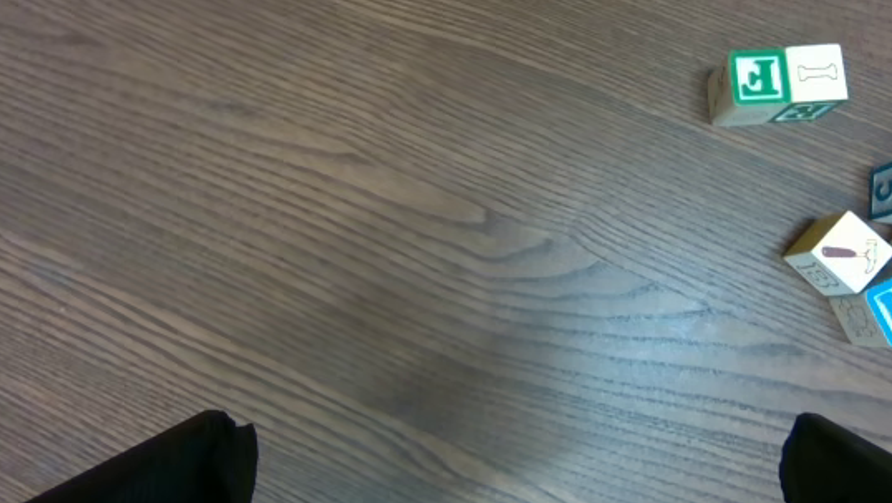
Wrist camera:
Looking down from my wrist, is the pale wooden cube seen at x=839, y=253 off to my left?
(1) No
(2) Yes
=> 1
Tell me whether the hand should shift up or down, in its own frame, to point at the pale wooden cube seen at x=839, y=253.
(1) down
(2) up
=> 1
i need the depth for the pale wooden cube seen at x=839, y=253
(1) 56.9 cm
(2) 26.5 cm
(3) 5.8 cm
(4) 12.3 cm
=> 2
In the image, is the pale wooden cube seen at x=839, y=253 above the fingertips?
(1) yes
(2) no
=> 1
